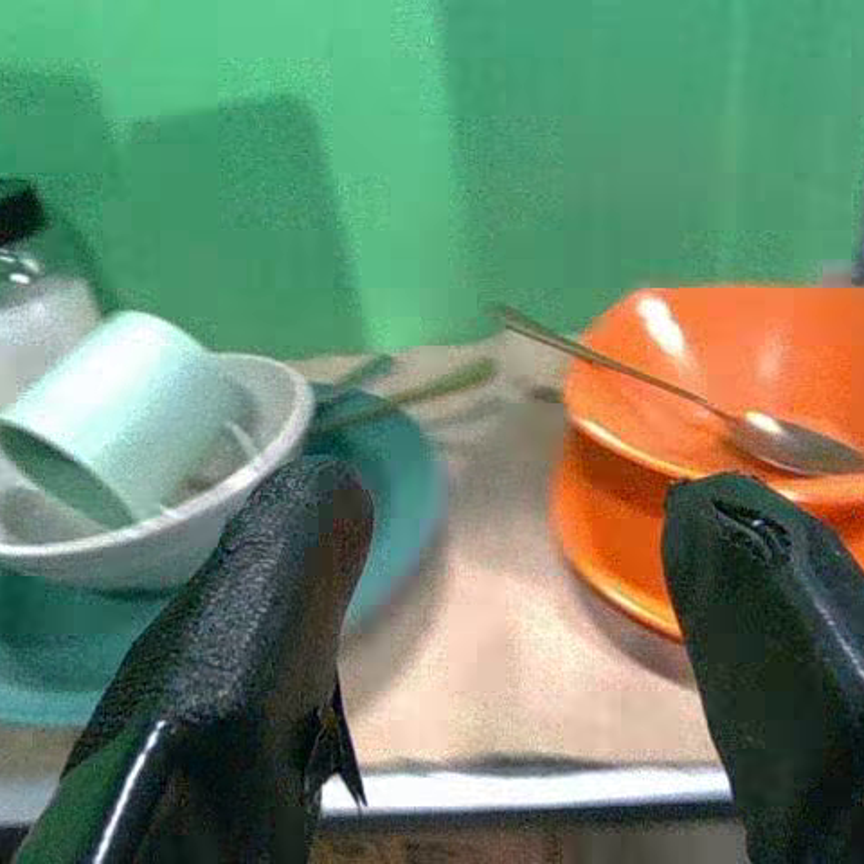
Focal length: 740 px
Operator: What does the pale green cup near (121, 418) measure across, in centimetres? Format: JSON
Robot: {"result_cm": 9.0}
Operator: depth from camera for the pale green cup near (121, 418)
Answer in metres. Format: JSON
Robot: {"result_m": 0.310}
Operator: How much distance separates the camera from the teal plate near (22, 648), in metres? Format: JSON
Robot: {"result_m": 0.293}
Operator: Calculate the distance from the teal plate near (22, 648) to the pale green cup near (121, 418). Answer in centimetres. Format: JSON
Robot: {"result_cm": 10.0}
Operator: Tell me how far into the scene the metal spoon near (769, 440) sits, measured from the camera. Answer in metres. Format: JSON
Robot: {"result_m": 0.328}
